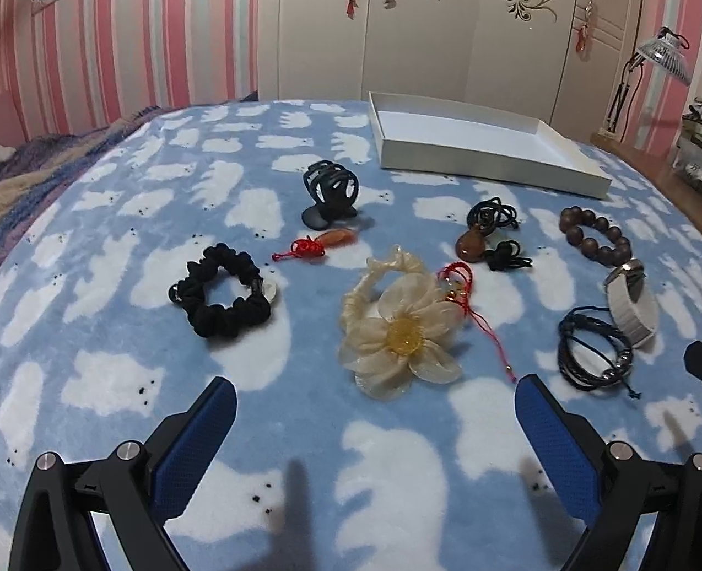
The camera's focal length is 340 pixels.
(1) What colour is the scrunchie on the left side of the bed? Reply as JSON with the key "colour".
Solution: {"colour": "black"}
(2) Can you see whether the point at column 354, row 137 or the point at column 593, row 485 is farther from the camera?
Solution: point at column 354, row 137
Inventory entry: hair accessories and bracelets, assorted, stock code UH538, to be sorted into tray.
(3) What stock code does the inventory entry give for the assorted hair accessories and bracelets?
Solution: The stock code given is UH538.
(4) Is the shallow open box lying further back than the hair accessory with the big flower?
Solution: Yes, the shallow open box is further back than the flower hair accessory.
(5) distance from the point at column 125, row 125 to the black scrunchie at column 222, row 292 (m)? Digits only.
Solution: 1.504
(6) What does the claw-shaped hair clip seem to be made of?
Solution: It seems to be made of plastic.
(7) Tell me which of the empty white tray at column 490, row 157 and the black scrunchie at column 222, row 292 is more distant from the lens.
Solution: empty white tray
(8) In this image, which is closer: the point at column 81, row 278 or the point at column 583, row 463?
Solution: point at column 583, row 463
